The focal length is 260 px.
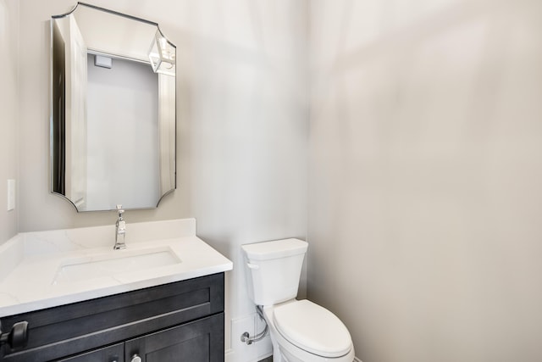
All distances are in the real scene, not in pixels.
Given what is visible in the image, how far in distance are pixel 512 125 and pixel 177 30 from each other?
5.62 feet

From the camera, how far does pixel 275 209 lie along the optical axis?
1.93 metres

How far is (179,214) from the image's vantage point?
1562 mm

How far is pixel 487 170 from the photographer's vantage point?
42.8 inches

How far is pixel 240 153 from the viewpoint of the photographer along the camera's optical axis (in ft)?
5.78

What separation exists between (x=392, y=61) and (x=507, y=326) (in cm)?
133

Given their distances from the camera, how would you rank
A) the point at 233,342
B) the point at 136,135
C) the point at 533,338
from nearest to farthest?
the point at 533,338
the point at 136,135
the point at 233,342

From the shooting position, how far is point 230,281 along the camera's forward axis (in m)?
1.74

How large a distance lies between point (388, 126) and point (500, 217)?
669 millimetres

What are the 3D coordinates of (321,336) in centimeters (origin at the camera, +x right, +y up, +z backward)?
(25, -78, -130)

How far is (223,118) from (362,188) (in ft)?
3.24

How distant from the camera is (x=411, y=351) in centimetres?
137

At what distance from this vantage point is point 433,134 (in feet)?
4.15

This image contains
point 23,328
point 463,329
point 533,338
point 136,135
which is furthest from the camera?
point 136,135

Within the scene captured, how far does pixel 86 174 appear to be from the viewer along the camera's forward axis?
1.32 m

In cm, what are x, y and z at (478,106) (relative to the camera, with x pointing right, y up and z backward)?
(88, 31, -111)

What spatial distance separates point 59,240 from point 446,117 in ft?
6.29

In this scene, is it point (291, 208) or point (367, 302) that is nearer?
point (367, 302)

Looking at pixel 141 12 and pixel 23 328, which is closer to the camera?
pixel 23 328

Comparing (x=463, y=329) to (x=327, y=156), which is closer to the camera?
(x=463, y=329)

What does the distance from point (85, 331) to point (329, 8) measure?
7.35 feet

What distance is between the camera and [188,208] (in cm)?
159

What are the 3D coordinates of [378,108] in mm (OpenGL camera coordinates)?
(624, 424, -1524)
